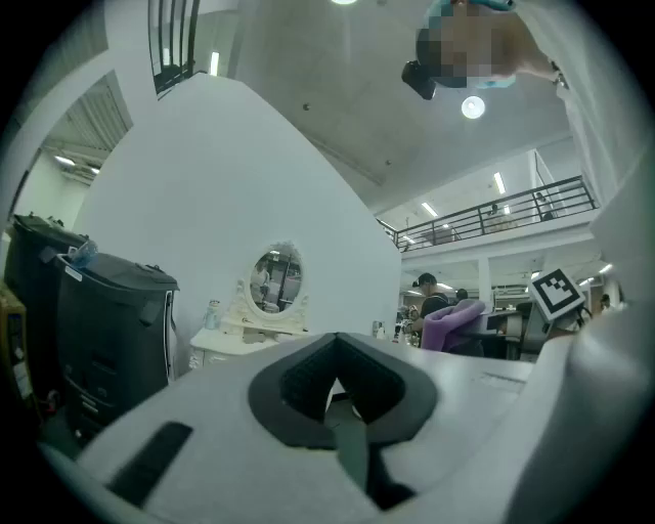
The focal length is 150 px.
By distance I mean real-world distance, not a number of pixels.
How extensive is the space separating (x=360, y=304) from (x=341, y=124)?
4797mm

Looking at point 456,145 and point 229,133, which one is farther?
point 456,145

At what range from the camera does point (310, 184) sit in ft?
5.422

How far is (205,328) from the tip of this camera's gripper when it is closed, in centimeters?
132.3

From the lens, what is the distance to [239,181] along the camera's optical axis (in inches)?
48.61

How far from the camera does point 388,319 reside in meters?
2.071

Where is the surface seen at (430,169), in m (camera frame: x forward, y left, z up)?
(3.940, -3.089, 2.836)

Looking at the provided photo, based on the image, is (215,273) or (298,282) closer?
(215,273)

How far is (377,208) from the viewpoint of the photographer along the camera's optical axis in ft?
18.827

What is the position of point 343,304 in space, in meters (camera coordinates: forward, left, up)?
(1.676, -0.135, -0.494)

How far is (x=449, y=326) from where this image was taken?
0.165m

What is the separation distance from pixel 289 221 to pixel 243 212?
0.436 m

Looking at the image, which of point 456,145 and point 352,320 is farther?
point 456,145

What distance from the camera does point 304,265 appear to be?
148.2 centimetres

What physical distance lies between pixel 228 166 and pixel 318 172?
101.1cm

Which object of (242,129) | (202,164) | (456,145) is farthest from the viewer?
(456,145)

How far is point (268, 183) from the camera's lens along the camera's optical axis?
1385mm

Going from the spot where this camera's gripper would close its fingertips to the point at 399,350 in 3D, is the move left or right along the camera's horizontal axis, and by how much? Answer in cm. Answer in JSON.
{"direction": "right", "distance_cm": 3.2}

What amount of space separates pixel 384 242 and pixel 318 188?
3.940 ft

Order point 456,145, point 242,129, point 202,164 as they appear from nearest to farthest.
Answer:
1. point 202,164
2. point 242,129
3. point 456,145

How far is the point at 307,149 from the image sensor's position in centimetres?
170.0

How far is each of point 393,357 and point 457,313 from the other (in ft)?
0.582

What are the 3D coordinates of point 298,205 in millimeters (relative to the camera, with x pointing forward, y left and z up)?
(1536, 341, 570)

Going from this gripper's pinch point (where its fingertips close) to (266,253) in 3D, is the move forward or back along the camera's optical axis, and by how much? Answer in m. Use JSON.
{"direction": "forward", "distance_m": 1.201}

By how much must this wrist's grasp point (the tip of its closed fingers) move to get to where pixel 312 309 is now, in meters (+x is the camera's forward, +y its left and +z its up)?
(1.363, 0.190, -0.435)

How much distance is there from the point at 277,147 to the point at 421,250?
414.4 centimetres

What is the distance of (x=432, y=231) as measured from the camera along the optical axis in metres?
3.911
